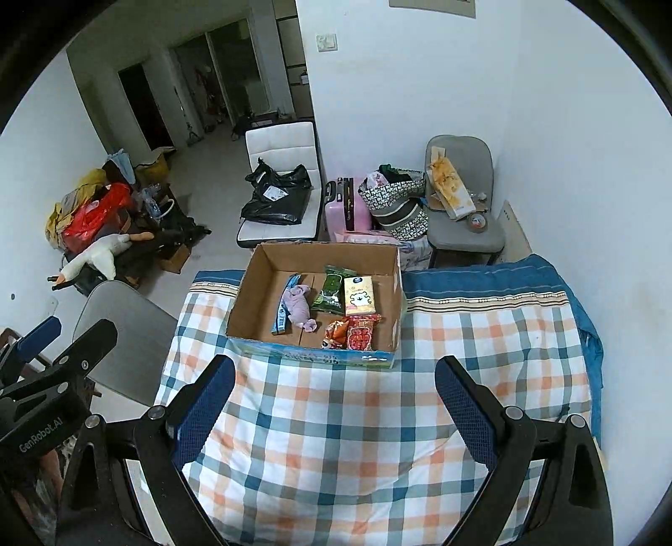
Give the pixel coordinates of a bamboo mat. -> No bamboo mat in view, so I can't say.
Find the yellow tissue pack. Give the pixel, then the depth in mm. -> (361,297), 563mm
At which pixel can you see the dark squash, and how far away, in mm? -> I can't answer that: there isn't a dark squash in the photo.
